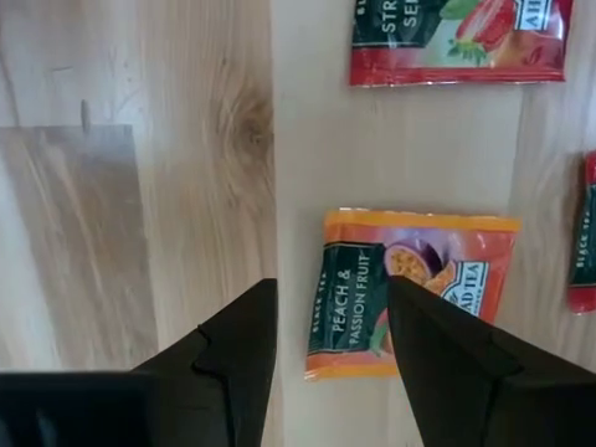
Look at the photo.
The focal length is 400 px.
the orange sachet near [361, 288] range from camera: 5.7 inches
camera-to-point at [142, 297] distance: 5.3 inches
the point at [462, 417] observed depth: 2.7 inches
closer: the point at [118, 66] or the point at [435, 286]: the point at [118, 66]
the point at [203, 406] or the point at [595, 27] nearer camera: the point at [203, 406]
